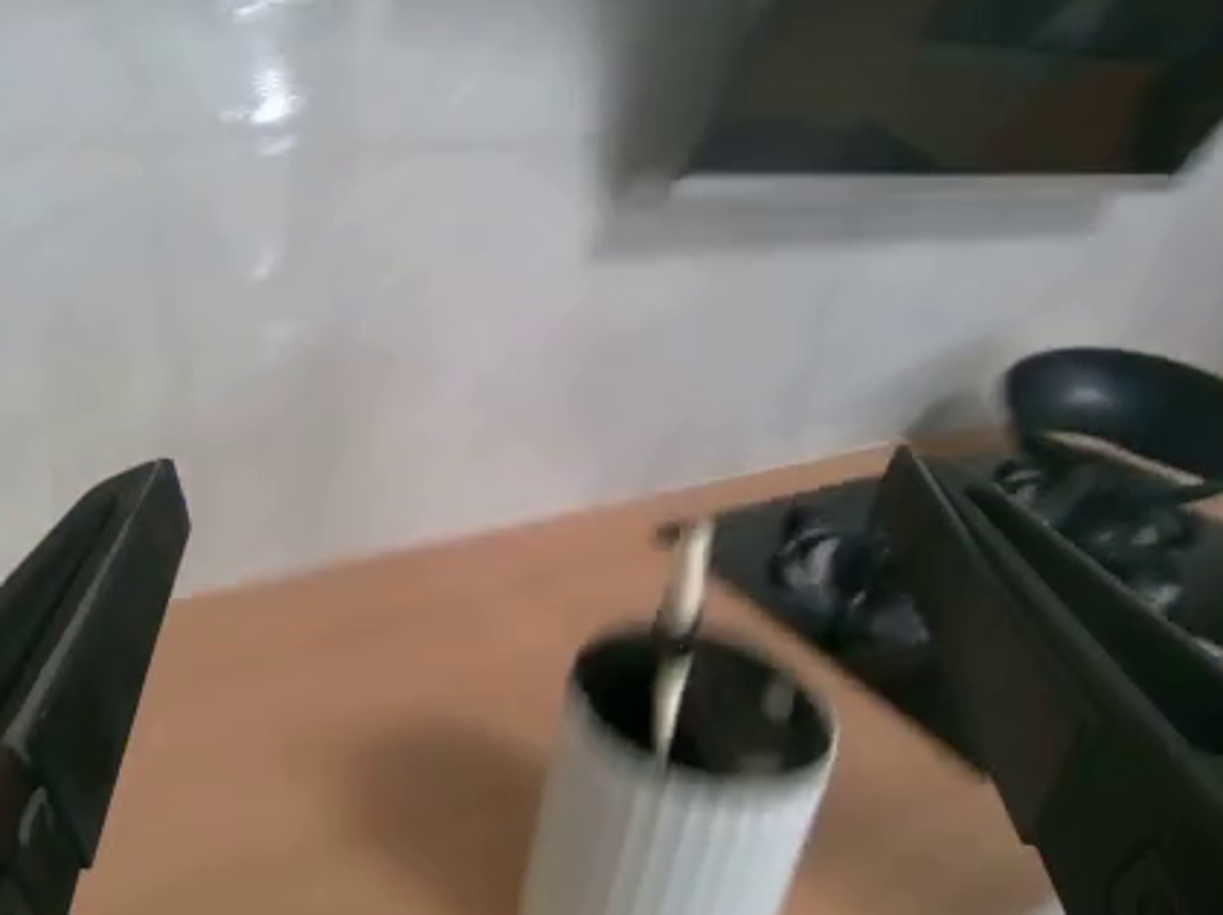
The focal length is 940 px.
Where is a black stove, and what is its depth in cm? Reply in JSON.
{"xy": [803, 556], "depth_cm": 103.9}
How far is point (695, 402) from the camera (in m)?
1.15
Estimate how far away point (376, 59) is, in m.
0.75
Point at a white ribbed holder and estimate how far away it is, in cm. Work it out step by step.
Position in the image: (666, 840)
Endpoints: (542, 813), (793, 873)
Size in pixels = √((793 − 542)² + (873 − 813)²) = 258 px
Real size ≈ 13.9 cm
Distance = focal length × real size ÷ size in pixels = 940 × 13.9 ÷ 258 = 50.6 cm
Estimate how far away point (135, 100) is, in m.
0.68
